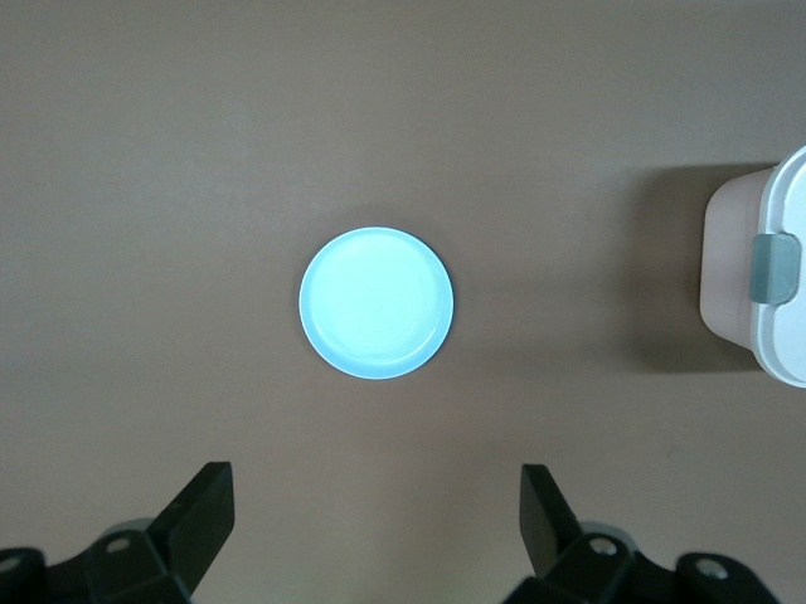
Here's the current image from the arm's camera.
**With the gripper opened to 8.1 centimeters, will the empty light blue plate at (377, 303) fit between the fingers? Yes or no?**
no

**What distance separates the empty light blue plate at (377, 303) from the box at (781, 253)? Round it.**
~42 centimeters

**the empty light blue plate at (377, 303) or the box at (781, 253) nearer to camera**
The box sits closer.

